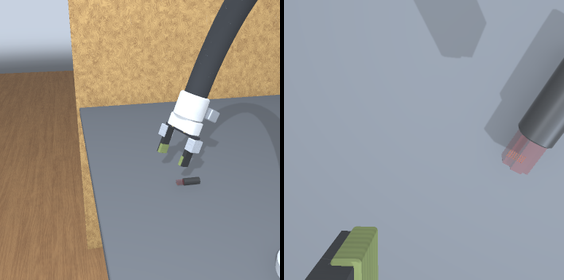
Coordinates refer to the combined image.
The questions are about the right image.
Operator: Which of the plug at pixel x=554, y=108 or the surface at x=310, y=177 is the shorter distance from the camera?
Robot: The plug at pixel x=554, y=108
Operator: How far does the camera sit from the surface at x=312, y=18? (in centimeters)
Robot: 13.2 centimeters
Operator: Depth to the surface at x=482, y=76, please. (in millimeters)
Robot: 133 millimeters
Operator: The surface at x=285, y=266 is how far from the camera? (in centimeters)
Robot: 19.8 centimeters
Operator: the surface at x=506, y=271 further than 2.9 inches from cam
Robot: Yep
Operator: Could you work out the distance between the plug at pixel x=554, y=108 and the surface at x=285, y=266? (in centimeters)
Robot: 16.4 centimeters
